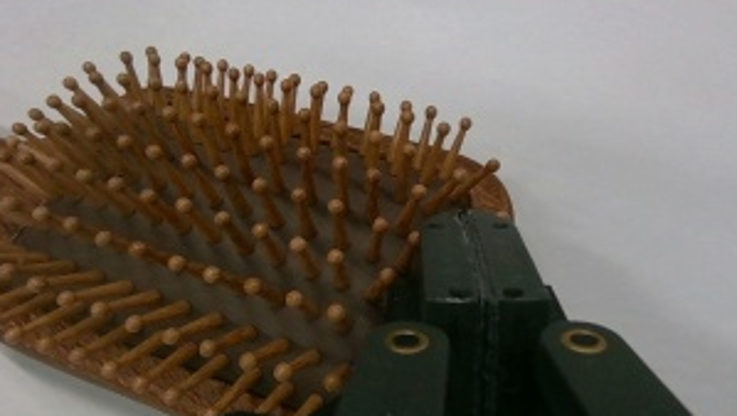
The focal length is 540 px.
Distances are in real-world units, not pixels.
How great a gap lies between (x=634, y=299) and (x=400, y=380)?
9.0 cm

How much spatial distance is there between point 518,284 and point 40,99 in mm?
185

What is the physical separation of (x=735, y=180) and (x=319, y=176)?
0.380 ft

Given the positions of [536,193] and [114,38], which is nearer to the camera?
[536,193]

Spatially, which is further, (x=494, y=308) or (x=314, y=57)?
(x=314, y=57)

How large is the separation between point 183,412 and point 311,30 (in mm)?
144

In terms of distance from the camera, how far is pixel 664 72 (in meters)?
0.168

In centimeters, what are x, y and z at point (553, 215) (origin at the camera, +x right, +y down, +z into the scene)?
(5.1, 0.2, 14.3)

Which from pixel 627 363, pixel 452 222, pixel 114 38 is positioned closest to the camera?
pixel 627 363

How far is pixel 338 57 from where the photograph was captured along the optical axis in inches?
7.48

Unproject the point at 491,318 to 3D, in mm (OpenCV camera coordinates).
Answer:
(17, 15, 73)

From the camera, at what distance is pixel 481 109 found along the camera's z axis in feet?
0.552

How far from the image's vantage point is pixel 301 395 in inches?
3.74

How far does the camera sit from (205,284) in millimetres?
111

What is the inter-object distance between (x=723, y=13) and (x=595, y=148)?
0.272ft

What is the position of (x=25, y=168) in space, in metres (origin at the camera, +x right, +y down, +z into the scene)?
(-0.081, -0.009, 0.135)

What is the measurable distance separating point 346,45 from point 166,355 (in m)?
0.126

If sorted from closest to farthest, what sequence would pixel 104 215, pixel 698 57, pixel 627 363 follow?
pixel 627 363, pixel 104 215, pixel 698 57

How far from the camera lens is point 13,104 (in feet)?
0.637

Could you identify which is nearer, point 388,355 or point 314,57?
point 388,355

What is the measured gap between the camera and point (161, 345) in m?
0.106

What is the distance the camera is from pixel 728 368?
11.5 cm

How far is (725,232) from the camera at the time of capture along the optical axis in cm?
13.4
